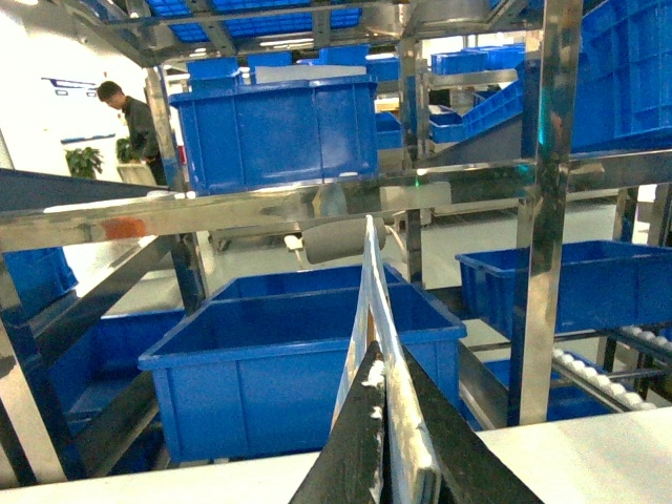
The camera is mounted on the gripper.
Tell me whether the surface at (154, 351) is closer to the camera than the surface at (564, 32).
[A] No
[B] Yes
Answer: [A] No
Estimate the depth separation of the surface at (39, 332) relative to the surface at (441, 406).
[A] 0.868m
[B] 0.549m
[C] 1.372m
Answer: [B] 0.549m
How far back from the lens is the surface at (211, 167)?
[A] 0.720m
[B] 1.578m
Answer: [A] 0.720m
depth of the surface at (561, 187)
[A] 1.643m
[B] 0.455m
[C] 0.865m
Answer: [B] 0.455m
